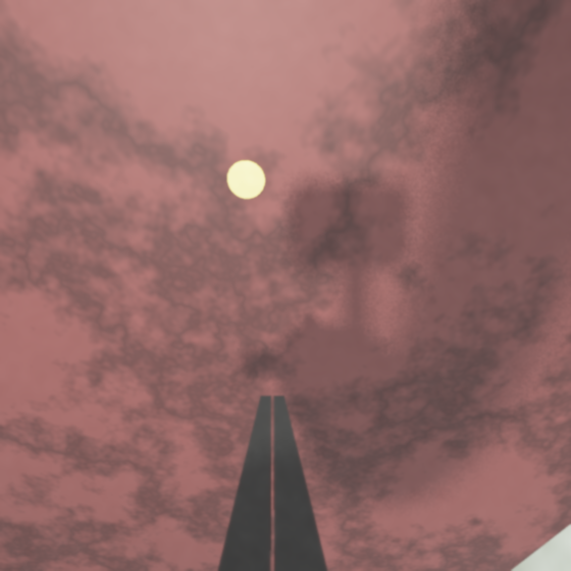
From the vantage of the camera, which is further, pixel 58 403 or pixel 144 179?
pixel 58 403

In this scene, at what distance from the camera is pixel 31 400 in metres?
0.26

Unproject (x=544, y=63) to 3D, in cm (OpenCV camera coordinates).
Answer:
(11.7, -10.0, 16.4)

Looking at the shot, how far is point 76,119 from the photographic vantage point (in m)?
0.17

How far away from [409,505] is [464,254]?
0.772 feet

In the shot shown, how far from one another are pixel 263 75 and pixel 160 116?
5.2cm

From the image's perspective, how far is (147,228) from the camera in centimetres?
20.0

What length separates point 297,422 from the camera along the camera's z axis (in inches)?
10.61

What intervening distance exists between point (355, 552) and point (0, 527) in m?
0.33

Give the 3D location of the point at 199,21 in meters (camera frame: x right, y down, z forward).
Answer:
(-0.037, -0.113, 0.157)

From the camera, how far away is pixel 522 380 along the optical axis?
251 mm

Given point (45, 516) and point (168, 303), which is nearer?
point (168, 303)

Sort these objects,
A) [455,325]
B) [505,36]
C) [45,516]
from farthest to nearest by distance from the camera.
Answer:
[45,516] → [455,325] → [505,36]

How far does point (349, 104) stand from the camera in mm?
172

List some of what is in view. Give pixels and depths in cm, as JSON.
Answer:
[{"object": "coin", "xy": [246, 178], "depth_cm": 18.5}]

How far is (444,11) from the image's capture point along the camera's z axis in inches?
6.11

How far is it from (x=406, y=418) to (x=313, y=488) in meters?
0.10

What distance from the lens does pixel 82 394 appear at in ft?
0.84
